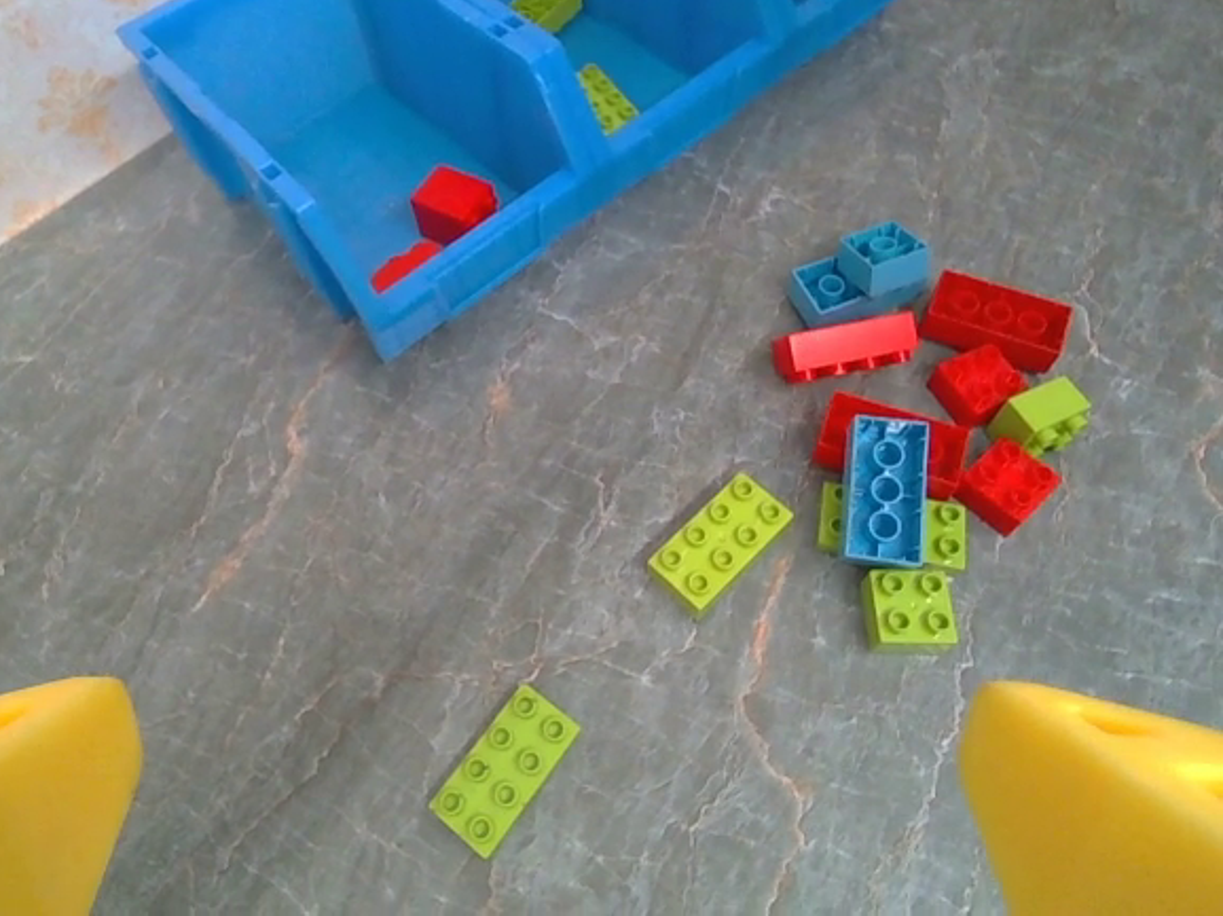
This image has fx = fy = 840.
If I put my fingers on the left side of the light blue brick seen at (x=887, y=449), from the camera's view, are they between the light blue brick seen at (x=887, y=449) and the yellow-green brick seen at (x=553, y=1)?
yes
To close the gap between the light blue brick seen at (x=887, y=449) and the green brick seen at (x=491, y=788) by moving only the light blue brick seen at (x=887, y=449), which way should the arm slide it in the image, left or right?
left
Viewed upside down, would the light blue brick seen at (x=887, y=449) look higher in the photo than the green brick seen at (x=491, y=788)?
no
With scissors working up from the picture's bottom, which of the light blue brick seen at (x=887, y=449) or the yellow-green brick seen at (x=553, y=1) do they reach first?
the light blue brick
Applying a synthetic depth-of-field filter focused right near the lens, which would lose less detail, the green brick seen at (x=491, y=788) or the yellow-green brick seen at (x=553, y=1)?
the green brick
